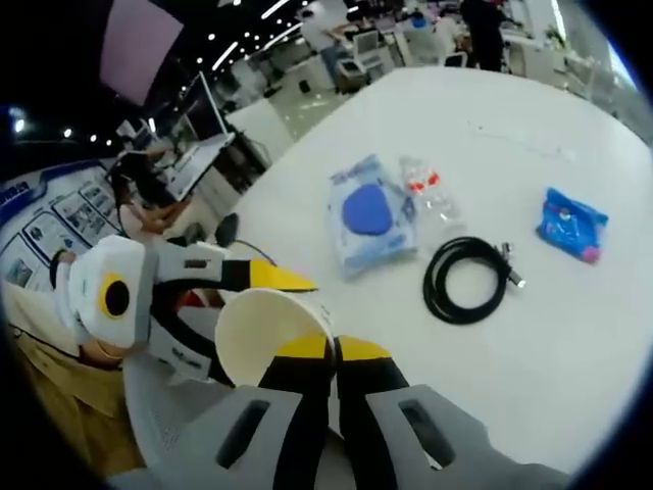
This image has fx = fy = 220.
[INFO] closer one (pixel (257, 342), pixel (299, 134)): pixel (257, 342)
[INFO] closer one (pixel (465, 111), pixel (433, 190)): pixel (433, 190)
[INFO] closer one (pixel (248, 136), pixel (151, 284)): pixel (151, 284)
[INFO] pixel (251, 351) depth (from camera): 11.4 centimeters
